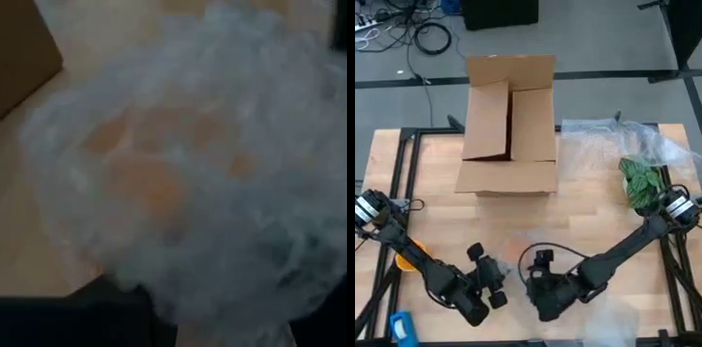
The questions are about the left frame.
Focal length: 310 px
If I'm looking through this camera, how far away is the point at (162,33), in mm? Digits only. 332
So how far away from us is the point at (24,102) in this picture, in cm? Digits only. 29.1
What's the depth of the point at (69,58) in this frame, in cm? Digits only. 33.0
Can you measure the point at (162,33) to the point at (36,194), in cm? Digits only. 21.5
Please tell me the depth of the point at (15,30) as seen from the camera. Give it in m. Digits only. 0.268
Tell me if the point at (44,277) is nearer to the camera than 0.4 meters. yes
